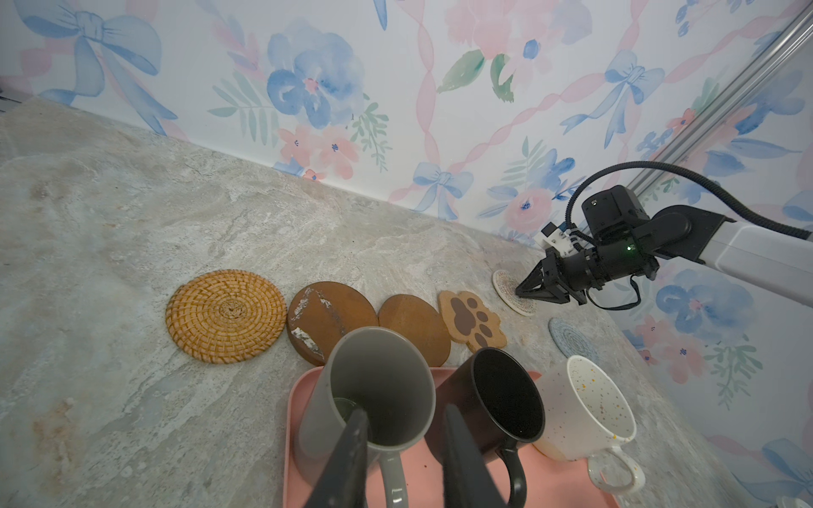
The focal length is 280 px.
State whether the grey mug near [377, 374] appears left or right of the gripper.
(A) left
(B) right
(A) left
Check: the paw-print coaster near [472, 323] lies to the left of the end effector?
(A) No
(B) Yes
(A) No
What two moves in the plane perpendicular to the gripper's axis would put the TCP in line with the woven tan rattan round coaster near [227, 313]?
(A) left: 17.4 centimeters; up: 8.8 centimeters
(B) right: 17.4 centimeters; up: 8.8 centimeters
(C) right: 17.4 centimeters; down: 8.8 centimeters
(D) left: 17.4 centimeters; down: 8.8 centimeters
(D) left: 17.4 centimeters; down: 8.8 centimeters
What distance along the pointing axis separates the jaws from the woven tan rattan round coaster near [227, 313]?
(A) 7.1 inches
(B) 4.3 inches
(A) 7.1 inches
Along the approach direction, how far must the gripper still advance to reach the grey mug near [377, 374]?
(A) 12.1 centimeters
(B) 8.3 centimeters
(A) 12.1 centimeters
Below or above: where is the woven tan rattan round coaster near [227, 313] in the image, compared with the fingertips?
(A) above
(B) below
(A) above
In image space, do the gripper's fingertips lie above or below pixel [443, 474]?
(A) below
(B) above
(B) above
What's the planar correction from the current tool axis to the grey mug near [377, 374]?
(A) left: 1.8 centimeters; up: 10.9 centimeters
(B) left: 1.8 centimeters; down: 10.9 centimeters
(B) left: 1.8 centimeters; down: 10.9 centimeters
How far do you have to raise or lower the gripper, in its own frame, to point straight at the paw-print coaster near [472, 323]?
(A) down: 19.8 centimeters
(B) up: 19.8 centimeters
(A) down: 19.8 centimeters
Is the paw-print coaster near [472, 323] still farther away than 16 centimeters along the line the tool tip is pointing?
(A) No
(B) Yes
(B) Yes
